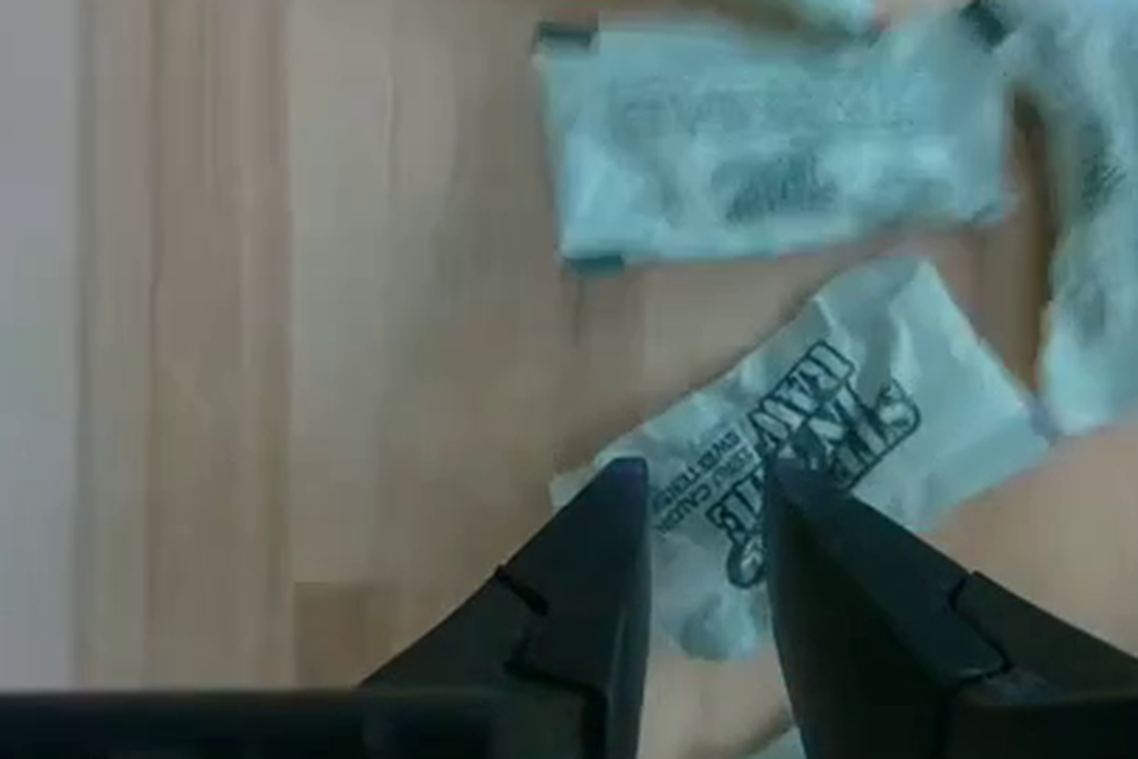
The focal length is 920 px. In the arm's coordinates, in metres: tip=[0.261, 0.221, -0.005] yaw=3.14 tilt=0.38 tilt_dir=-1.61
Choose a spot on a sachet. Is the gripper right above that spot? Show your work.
Sachet: at (841, 442)
Where the gripper would land: (724, 500)
Error right in the picture ≈ 0.015 m
Error up in the picture ≈ 0.007 m
Picture right, in the arm's axes = (cos(yaw), sin(yaw)) = (cos(3.14), sin(3.14)) = (-1.000, 0.002)
Picture up, in the arm's axes = (-sin(yaw), cos(yaw)) = (-0.002, -1.000)
Move = error right × picture right + error up × picture up = 0.015 × (-1.000, 0.002) + 0.007 × (-0.002, -1.000) = (-0.015, -0.007) m
Goal = tip + move = (0.261, 0.221) + (-0.015, -0.007) = (0.246, 0.214) m
Length of the move = √((-0.015)² + (-0.007)²) = 0.017 m
Lined up (within 0.02 m)? 0.017 < 0.02, so yes
